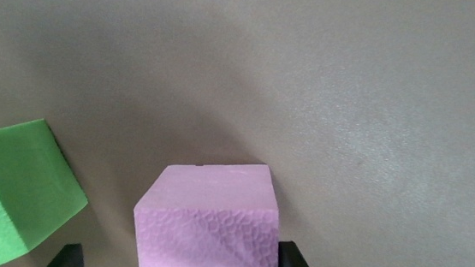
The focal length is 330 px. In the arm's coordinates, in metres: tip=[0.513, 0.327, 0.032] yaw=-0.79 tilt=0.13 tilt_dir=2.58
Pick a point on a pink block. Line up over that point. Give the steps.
Pink block: at (209, 245)
Where the gripper would land: (181, 246)
Gap right in the image ≈ 0.017 m
Gap up in the image ≈ 0.017 m
Image right, in the arm's axes = (cos(yaw), sin(yaw)) = (cos(-0.79), sin(-0.79)) = (0.704, -0.710)
Image up, in the arm's axes = (-sin(yaw), cos(yaw)) = (0.710, 0.704)
Move = gap right * image right + gap up * image up = 0.017 * (0.704, -0.710) + 0.017 * (0.710, 0.704) = (0.024, 0.000) m
New position = tip + move = (0.513, 0.327) + (0.024, 0.000) = (0.537, 0.327) m
Length of the move = sqrt(0.024^2 + 0.000^2) = 0.024 m
Already lined up (within 0.02 m)? 0.024 >= 0.02, so no
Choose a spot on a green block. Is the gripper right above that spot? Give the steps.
Green block: at (1, 201)
Where the gripper would land: (181, 246)
Gap right in the image ≈ -0.079 m
Gap up in the image ≈ 0.028 m
Image right, in the arm's axes = (cos(yaw), sin(yaw)) = (cos(-0.79), sin(-0.79)) = (0.704, -0.710)
Image up, in the arm's axes = (-sin(yaw), cos(yaw)) = (0.710, 0.704)
Move = gap right * image right + gap up * image up = -0.079 * (0.704, -0.710) + 0.028 * (0.710, 0.704) = (-0.036, 0.076) m
New position = tip + move = (0.513, 0.327) + (-0.036, 0.076) = (0.477, 0.403) m
Length of the move = sqrt((-0.036)^2 + 0.076^2) = 0.084 m
Lined up (within 0.02 m)? 0.084 >= 0.02, so no
